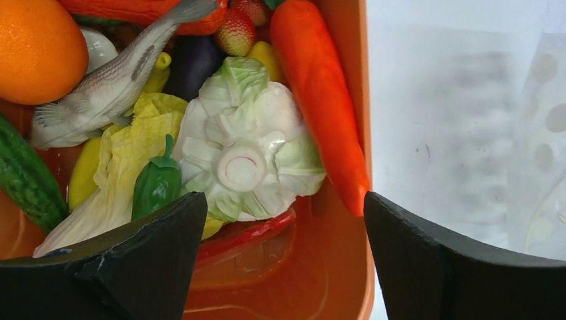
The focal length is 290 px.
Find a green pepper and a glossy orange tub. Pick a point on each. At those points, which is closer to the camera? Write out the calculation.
Green pepper: at (158, 181), depth ≈ 18.8 cm
Glossy orange tub: at (298, 276), depth ≈ 26.7 cm
Compare the depths: 18.8 < 26.7
Answer: green pepper
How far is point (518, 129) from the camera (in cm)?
41.4
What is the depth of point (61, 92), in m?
0.196
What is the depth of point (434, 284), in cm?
7.7
